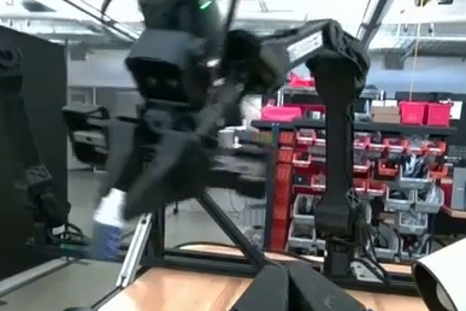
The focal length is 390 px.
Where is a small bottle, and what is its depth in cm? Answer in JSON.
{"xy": [107, 217], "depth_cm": 24.9}
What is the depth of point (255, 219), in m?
2.731
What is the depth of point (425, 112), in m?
2.109
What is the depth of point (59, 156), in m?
2.766
